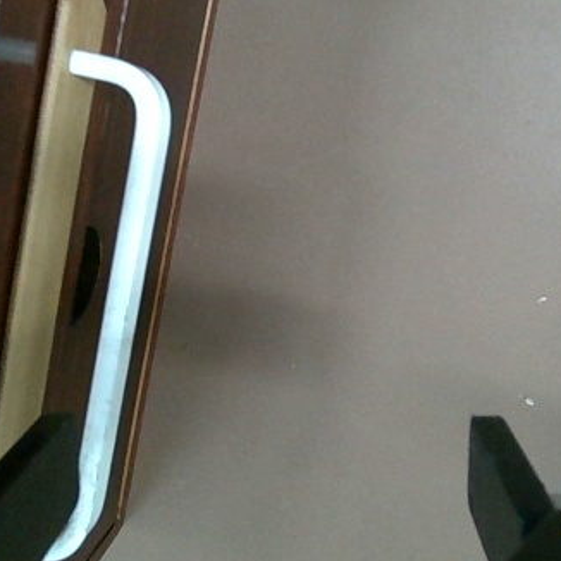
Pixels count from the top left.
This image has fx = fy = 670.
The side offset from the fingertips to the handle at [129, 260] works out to 5 cm to the left.
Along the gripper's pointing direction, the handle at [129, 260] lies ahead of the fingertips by 4 cm.
